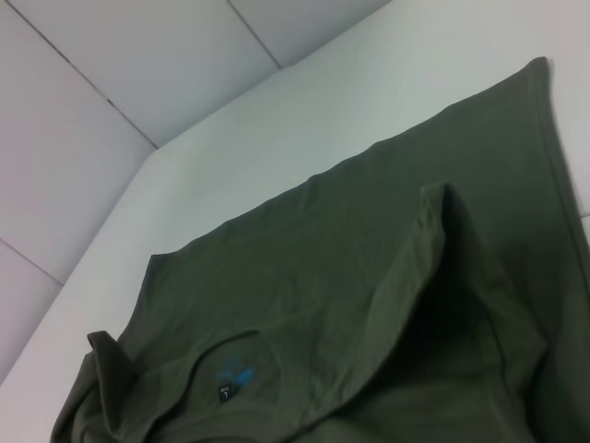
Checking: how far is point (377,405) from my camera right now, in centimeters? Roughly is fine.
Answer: 35 cm
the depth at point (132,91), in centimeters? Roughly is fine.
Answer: 113 cm
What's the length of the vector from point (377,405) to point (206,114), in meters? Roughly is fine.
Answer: 0.87 m
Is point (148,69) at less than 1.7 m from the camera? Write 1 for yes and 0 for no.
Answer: 1
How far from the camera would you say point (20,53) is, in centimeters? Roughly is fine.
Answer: 105 cm
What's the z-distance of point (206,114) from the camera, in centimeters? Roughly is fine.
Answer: 112 cm
